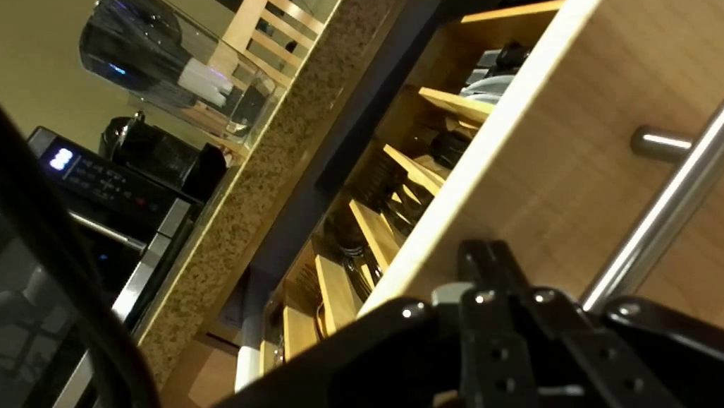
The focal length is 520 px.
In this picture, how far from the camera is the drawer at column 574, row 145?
166mm
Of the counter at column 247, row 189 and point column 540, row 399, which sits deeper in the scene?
the counter at column 247, row 189
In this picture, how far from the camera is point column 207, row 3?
4324mm
